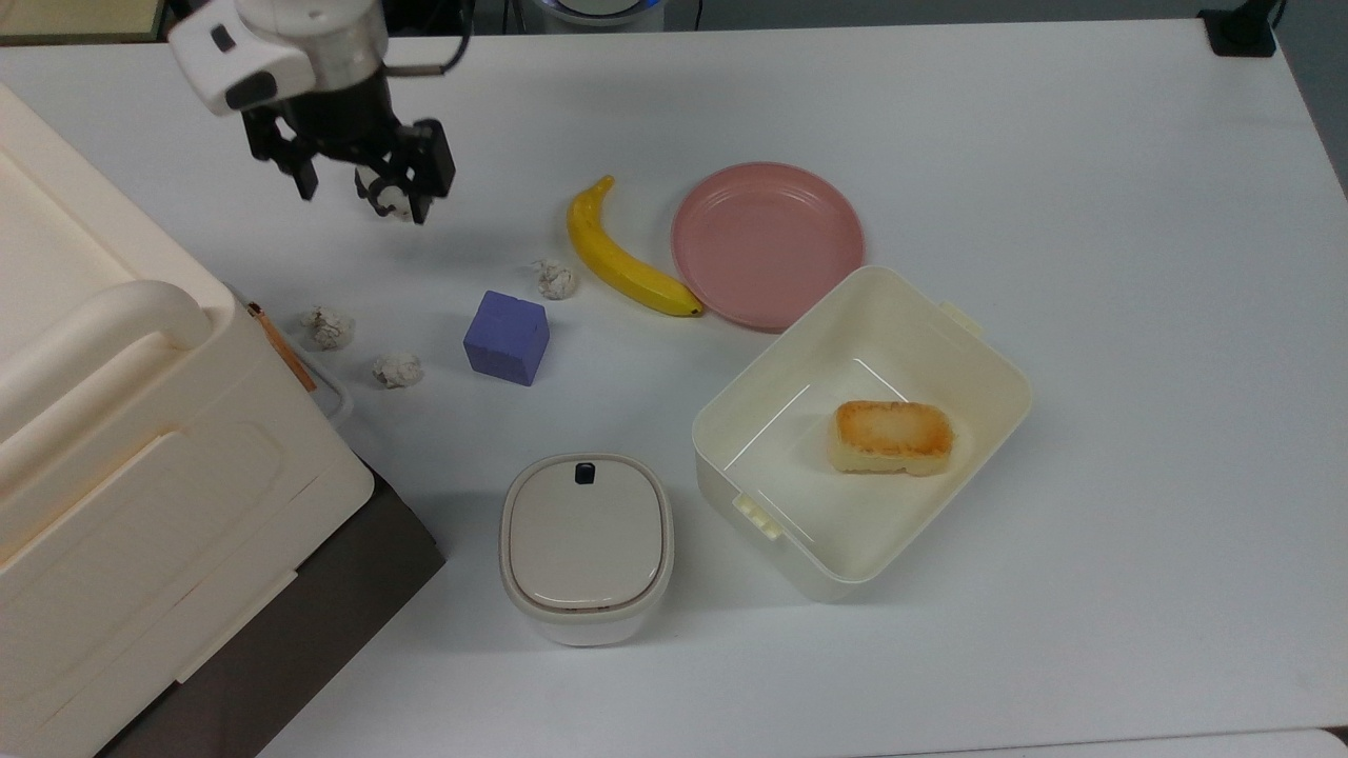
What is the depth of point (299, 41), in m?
0.57
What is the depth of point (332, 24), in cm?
56.7
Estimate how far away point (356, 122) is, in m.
0.65
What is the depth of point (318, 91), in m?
0.62
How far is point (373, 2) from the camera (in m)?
0.59
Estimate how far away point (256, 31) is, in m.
0.57
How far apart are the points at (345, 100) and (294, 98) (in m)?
0.03
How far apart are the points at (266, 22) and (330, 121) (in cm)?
9.0
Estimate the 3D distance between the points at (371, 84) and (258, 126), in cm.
12.0
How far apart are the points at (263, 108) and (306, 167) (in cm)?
7.4
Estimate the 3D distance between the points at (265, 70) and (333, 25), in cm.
5.0
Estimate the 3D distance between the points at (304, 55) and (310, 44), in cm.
0.8
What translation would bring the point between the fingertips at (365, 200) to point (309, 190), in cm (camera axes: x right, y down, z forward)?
-4.3, -0.7, -1.0
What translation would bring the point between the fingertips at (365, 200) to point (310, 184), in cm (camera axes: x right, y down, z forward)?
-4.3, -1.1, -0.9
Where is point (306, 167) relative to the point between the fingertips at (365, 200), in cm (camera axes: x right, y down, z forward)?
-4.0, -2.2, -2.2
